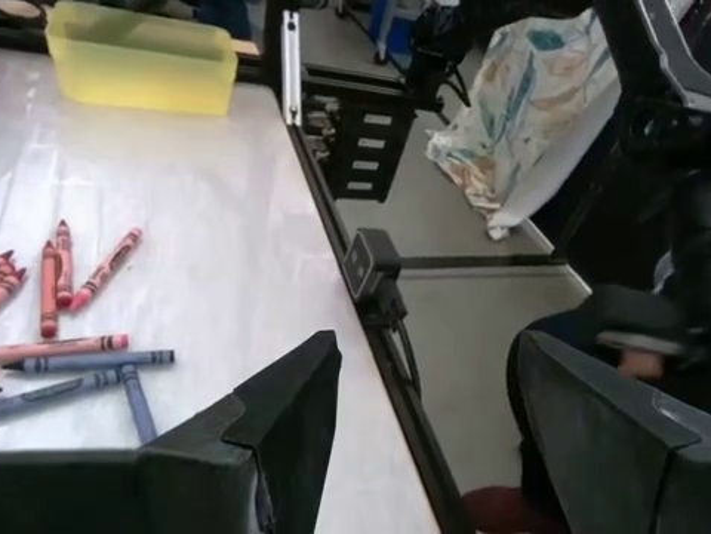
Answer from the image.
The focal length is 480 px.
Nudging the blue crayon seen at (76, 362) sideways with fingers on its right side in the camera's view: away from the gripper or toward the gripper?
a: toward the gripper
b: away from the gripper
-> b
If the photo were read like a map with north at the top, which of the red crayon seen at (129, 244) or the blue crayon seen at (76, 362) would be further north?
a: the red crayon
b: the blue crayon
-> a
